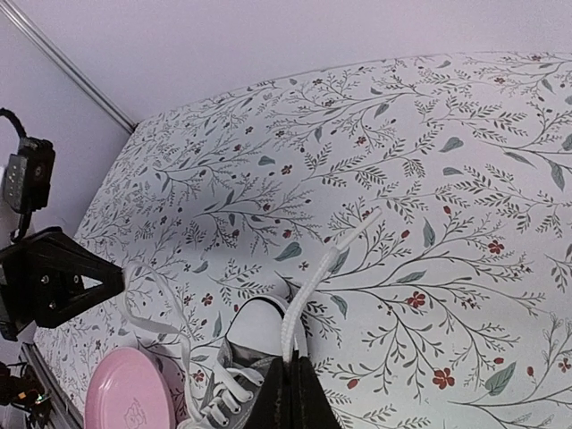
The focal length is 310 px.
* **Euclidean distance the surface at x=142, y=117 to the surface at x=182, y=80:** 10 inches.
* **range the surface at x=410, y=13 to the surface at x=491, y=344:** 17 inches.
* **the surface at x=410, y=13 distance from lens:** 14 inches.
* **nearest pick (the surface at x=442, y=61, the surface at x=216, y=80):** The surface at x=442, y=61.
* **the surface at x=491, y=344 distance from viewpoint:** 8 inches.
